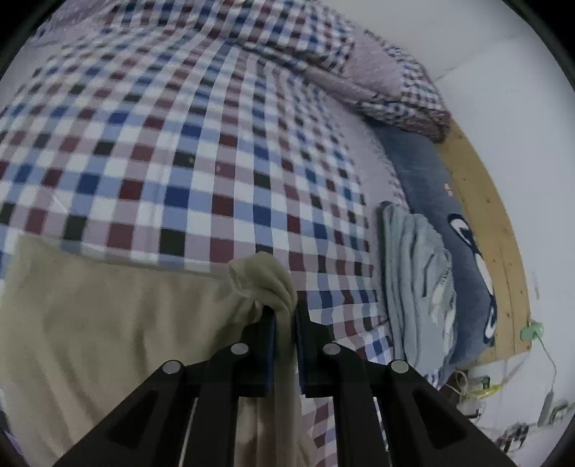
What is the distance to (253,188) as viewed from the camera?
0.838 ft

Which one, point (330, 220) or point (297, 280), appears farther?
point (330, 220)

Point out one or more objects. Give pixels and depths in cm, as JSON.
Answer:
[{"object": "checked bedspread", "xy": [187, 144], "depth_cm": 21.9}, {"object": "beige garment", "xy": [100, 323], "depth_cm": 11.2}, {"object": "folded light-blue garment", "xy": [417, 287], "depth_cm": 33.8}, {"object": "dark blue cushion", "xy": [441, 201], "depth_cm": 62.3}, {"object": "checked pillow", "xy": [387, 82], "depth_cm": 50.5}]

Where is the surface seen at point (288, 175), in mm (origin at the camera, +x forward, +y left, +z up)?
(307, -7, 107)

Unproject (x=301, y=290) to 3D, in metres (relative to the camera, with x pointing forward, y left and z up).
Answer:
(0.262, -0.022, -0.049)

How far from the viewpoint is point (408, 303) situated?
1.082 feet

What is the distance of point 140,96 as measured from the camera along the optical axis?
0.642 feet

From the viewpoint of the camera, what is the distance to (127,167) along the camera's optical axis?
0.561 feet

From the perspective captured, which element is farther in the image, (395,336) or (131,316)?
(395,336)

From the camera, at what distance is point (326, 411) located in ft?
0.670

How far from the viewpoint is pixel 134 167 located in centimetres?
17.6

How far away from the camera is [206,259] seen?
0.642 feet

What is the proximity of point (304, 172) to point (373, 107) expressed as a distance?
54.5 centimetres

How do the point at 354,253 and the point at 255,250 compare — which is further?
the point at 354,253

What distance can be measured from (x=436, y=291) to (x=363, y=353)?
23.6 centimetres

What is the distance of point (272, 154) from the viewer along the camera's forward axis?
298 millimetres

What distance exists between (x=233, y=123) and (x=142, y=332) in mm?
280

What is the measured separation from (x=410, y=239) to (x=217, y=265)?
1.116 feet
